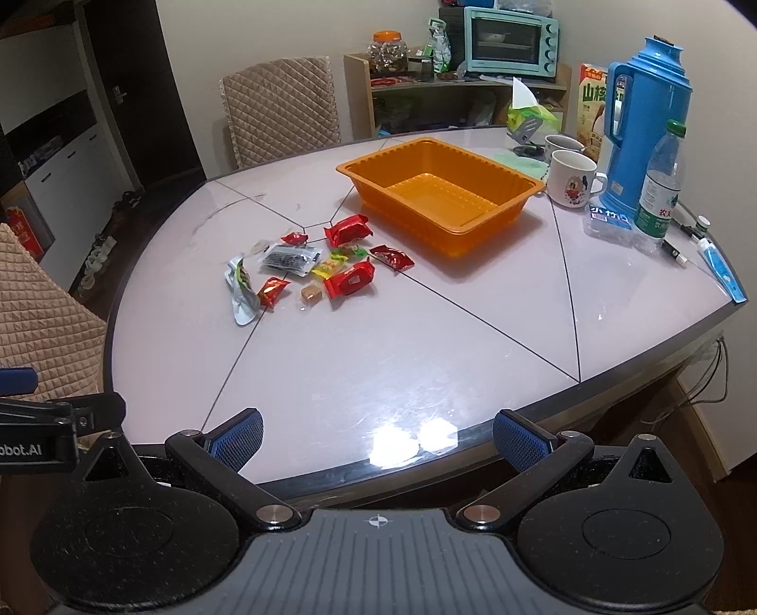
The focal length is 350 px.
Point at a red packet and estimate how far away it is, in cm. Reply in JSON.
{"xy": [358, 276], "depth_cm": 42.2}
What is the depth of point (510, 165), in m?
0.60
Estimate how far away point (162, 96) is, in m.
2.04
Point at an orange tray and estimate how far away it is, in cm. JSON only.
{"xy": [453, 197], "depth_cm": 57.0}
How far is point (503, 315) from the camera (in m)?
0.40
